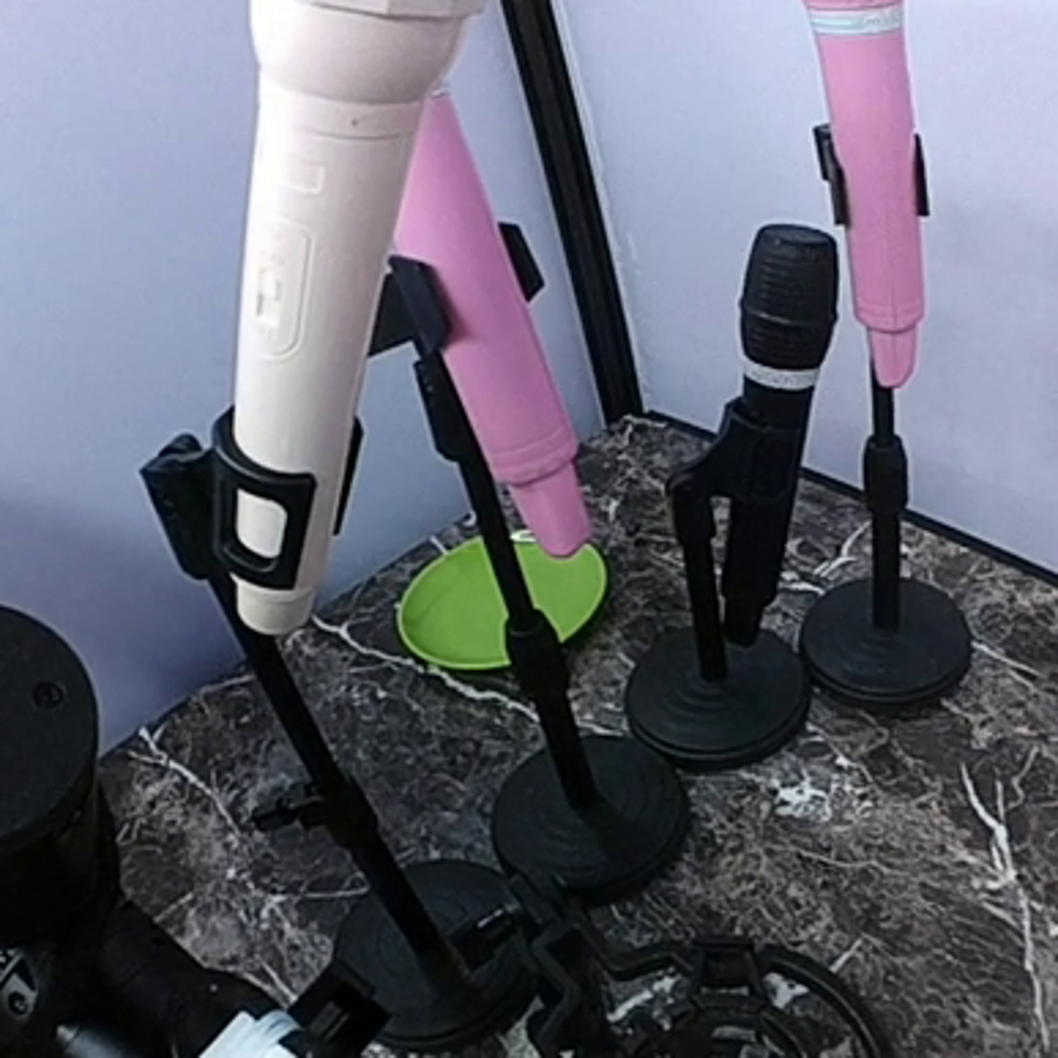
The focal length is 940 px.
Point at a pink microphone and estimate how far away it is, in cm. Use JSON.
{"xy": [449, 228], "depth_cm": 27.4}
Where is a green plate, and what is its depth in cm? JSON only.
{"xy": [449, 616], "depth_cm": 66.8}
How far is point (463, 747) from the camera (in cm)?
58.0
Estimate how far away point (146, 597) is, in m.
0.683
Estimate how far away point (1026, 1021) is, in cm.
36.1
